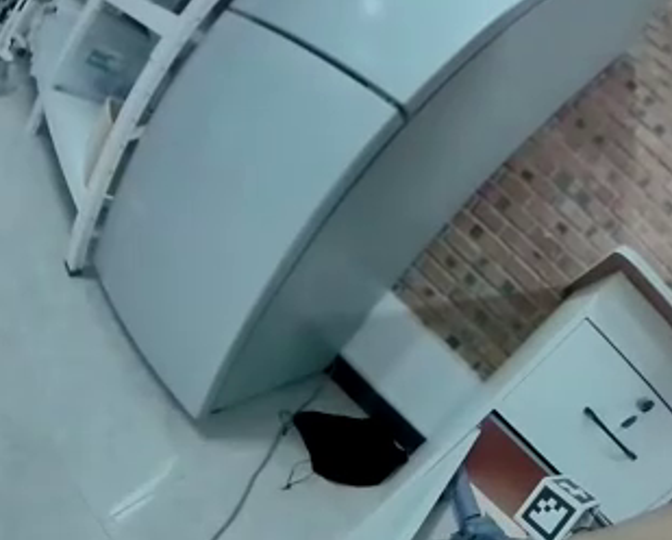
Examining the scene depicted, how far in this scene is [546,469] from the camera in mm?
354

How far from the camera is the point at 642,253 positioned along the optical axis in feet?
2.29

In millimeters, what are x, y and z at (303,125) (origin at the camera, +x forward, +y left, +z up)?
(527, 56, 217)

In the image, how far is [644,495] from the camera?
0.845ft

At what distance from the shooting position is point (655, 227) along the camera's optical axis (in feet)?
2.25

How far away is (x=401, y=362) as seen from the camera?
100.4 centimetres

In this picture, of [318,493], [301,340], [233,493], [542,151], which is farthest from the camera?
[542,151]

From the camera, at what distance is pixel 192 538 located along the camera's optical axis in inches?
18.11

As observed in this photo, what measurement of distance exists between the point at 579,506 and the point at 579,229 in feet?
2.74

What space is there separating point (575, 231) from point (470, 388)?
1.911 ft

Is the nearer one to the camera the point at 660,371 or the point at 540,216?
the point at 660,371

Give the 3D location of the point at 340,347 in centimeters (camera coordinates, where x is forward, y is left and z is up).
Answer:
(106.6, -0.7, -24.4)

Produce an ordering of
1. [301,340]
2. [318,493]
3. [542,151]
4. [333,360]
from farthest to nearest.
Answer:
[333,360], [542,151], [301,340], [318,493]

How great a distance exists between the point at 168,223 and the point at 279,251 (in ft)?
0.89

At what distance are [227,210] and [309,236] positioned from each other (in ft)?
0.50

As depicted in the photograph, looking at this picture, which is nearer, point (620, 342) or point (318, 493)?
point (620, 342)

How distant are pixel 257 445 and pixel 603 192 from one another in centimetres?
115.5

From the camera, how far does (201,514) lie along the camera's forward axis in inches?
19.92

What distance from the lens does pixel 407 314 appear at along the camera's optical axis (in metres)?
1.03

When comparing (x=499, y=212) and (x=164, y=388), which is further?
(x=499, y=212)

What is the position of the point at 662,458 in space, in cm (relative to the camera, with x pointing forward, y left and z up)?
(25.7, -45.1, -24.7)

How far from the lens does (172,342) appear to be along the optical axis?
2.151 feet

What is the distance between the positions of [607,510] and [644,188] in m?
0.92
